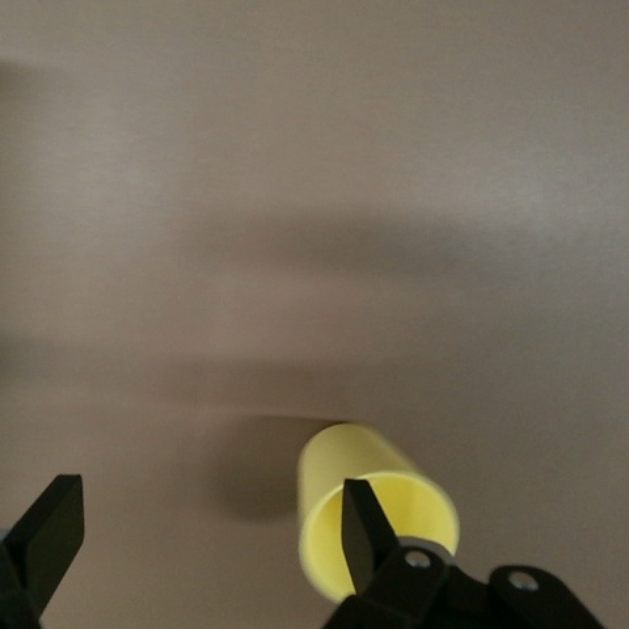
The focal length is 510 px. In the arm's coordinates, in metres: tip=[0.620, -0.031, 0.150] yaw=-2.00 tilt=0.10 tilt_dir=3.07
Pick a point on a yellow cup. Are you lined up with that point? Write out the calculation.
Yellow cup: at (347, 451)
Going straight down, the gripper lands at: (219, 376)
Error right in the picture ≈ 0.070 m
Error up in the picture ≈ -0.031 m
Picture right, in the arm's axes = (cos(yaw), sin(yaw)) = (cos(-2.00), sin(-2.00)) = (-0.416, -0.909)
Picture up, in the arm's axes = (-sin(yaw), cos(yaw)) = (0.909, -0.416)
Move = error right · picture right + error up · picture up = 0.070 · (-0.416, -0.909) + (-0.031) · (0.909, -0.416) = (-0.057, -0.051) m
Goal = tip + move = (0.620, -0.031) + (-0.057, -0.051) = (0.563, -0.082) m
Distance to move = √((-0.057)² + (-0.051)²) = 0.076 m
Lined up (within 0.02 m)? 0.076 ≥ 0.02, so no
